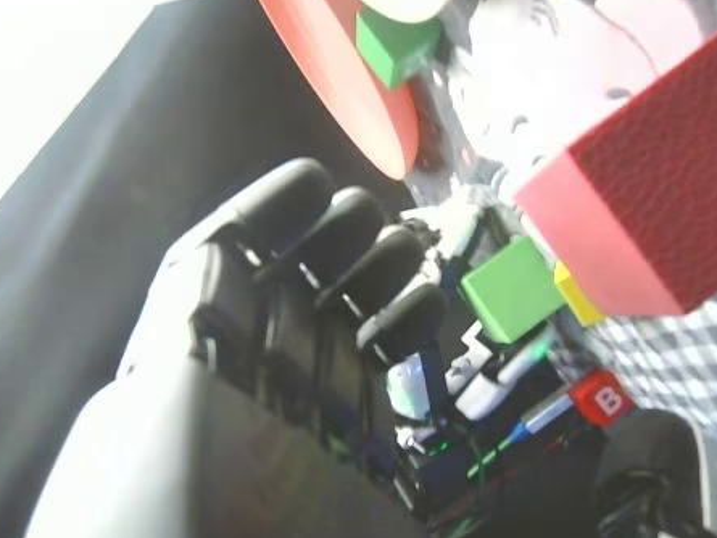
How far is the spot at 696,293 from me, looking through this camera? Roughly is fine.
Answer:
I'd estimate 10 cm.
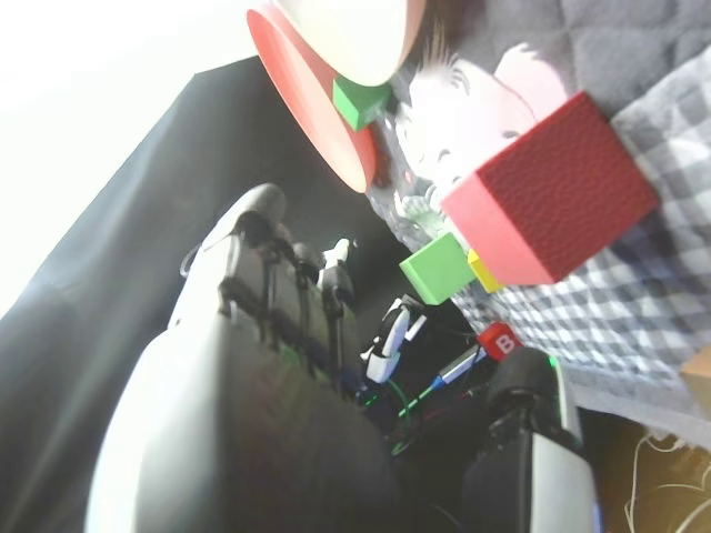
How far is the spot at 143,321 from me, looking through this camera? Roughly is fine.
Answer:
I'd estimate 55 cm.
